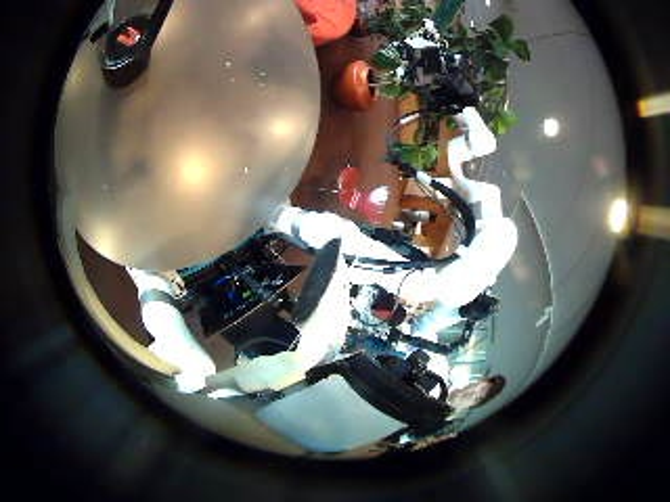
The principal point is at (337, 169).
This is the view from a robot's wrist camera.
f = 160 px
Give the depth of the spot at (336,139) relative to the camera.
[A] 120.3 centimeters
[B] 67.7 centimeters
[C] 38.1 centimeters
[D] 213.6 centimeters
D

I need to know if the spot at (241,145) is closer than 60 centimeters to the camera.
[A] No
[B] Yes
B

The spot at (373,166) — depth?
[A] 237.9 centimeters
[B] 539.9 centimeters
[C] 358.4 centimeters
C

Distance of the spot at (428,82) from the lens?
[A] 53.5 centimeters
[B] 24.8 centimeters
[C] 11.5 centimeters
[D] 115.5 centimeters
B

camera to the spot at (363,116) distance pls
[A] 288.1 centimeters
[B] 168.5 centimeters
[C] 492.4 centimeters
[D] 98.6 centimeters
A

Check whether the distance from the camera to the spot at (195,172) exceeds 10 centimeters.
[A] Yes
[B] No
A

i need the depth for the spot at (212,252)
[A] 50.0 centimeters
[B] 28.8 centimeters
B

